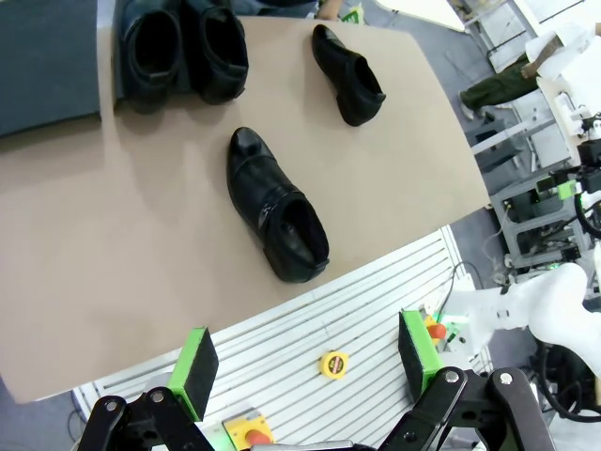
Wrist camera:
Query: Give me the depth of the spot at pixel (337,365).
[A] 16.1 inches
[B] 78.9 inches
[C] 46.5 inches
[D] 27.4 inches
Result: D
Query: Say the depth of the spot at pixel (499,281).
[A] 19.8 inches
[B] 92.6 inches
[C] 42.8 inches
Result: B
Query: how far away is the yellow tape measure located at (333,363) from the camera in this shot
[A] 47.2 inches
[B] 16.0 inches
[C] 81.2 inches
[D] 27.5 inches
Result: D
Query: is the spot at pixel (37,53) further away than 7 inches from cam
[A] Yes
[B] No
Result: A
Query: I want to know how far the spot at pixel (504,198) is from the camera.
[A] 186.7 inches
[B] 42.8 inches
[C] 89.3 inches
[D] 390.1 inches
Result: C
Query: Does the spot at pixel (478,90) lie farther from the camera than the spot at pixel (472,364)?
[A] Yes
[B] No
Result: A
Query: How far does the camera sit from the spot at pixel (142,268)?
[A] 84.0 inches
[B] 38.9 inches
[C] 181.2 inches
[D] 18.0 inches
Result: D
